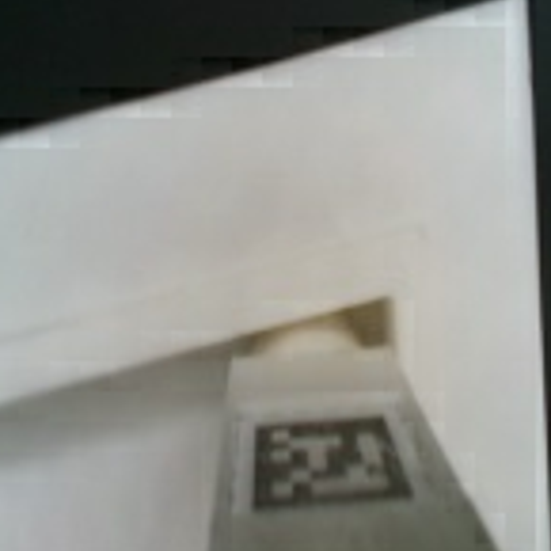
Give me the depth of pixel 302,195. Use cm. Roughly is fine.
11 centimeters.
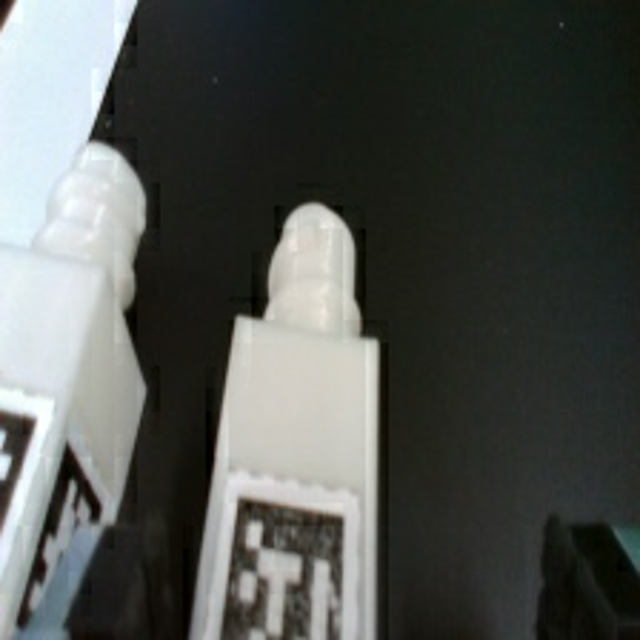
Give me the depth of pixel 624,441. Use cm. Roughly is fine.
12 centimeters.
